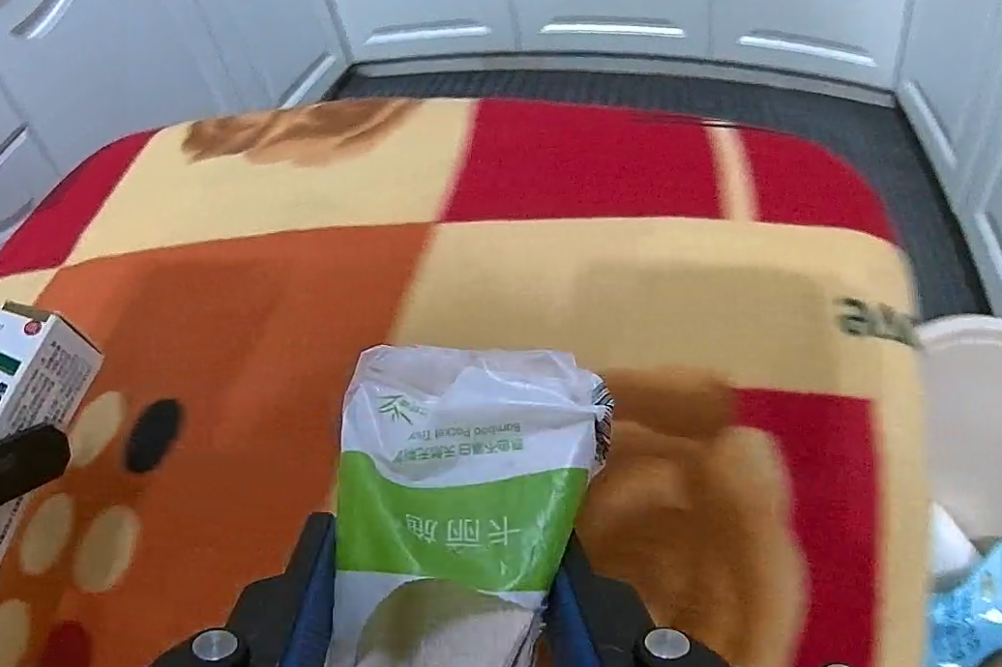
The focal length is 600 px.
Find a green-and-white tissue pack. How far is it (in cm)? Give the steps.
Location: (472, 455)
Edges: (338, 502), (567, 540)
Span in the image = sqrt((567 - 338)^2 + (540 - 502)^2) = 232 px
Actual span ≈ 4.2 cm
Distance = focal length * actual span / span in the image = 600 * 4.2 / 232 = 10.9 cm
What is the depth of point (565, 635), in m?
0.089
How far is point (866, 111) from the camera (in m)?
0.989
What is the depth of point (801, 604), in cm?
13.6
